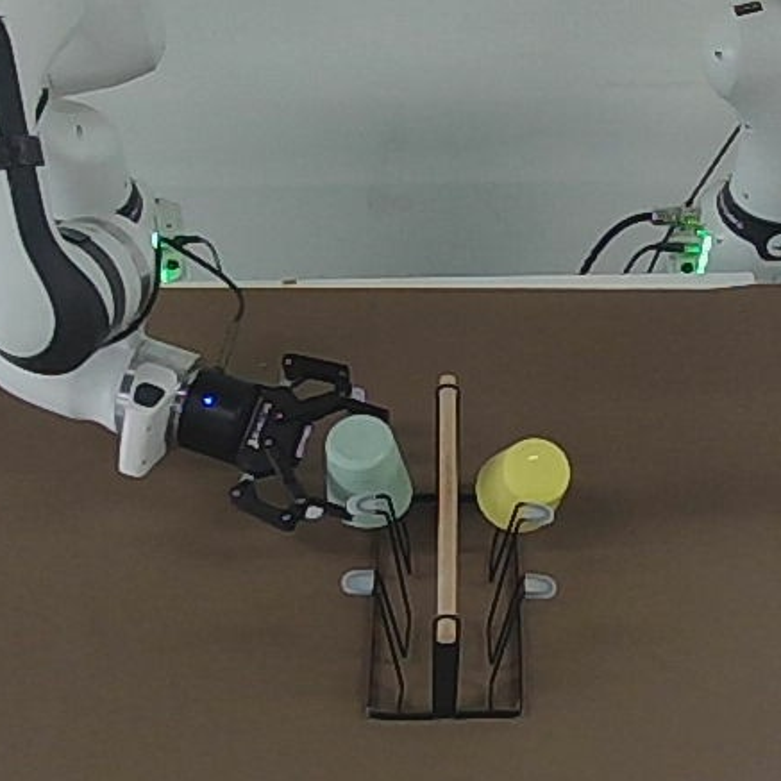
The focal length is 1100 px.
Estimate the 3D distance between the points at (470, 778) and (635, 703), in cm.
16.0
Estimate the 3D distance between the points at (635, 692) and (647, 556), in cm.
14.5
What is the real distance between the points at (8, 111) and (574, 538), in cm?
60.4
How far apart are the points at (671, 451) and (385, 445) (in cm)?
34.6
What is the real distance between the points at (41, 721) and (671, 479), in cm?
63.0
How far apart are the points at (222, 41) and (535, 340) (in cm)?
81.6
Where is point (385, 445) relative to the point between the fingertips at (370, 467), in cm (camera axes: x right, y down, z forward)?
1.4, -1.7, -3.3
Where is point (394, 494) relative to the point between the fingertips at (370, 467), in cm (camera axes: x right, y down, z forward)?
2.1, 2.3, -2.5
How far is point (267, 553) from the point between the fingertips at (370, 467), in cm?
15.7
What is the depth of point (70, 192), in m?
1.220
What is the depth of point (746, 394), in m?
1.166
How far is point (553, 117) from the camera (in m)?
1.797
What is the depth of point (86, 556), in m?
1.031
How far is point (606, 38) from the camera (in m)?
1.687
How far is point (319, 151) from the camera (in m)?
1.831
